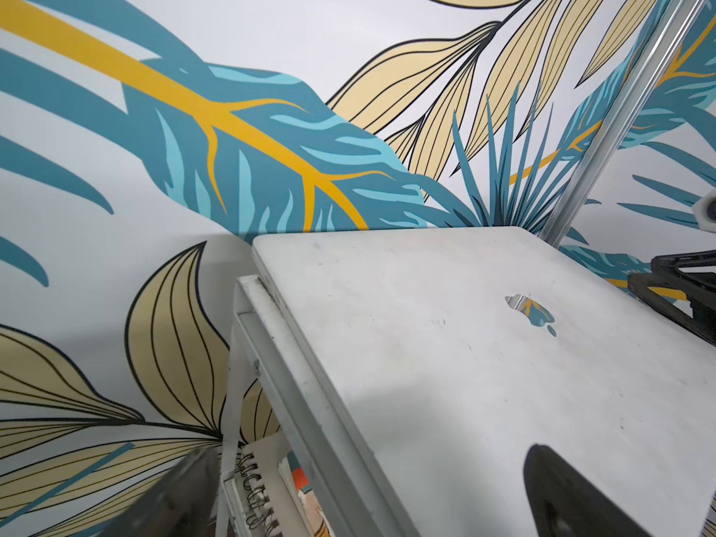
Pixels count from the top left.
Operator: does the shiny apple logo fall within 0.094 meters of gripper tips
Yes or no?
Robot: No
